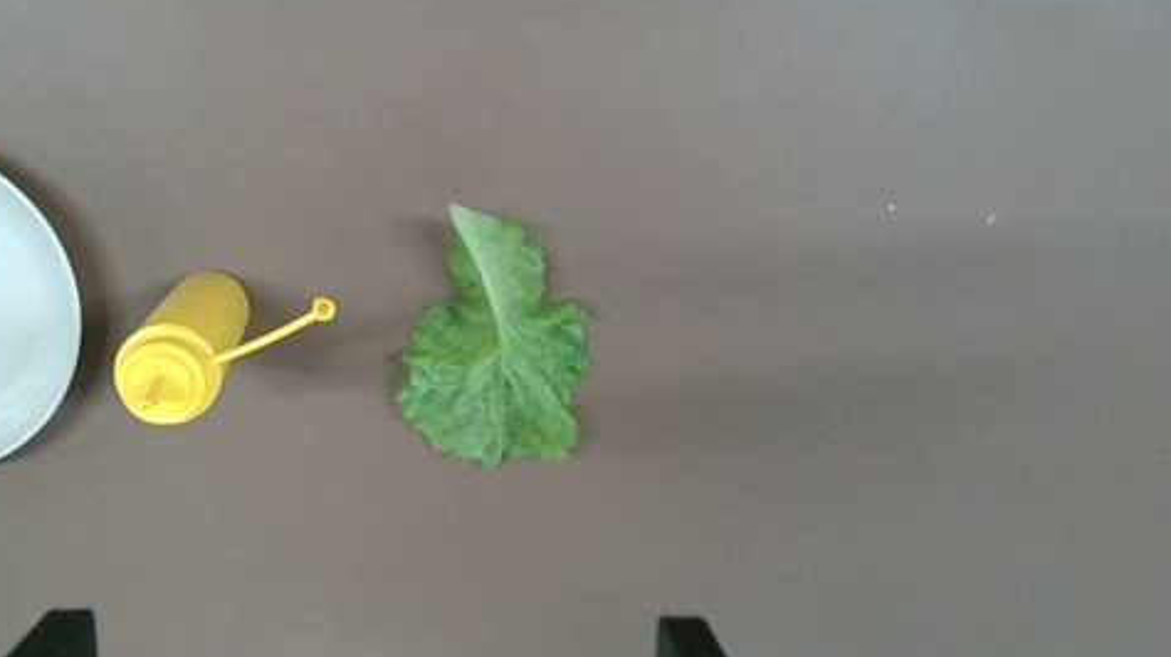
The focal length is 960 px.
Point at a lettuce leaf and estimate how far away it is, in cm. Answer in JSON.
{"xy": [495, 359], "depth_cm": 56.2}
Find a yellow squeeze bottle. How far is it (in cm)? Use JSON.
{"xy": [171, 366], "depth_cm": 42.1}
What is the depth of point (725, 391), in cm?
59.8
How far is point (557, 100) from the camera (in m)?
0.553
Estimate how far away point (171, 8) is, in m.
0.530
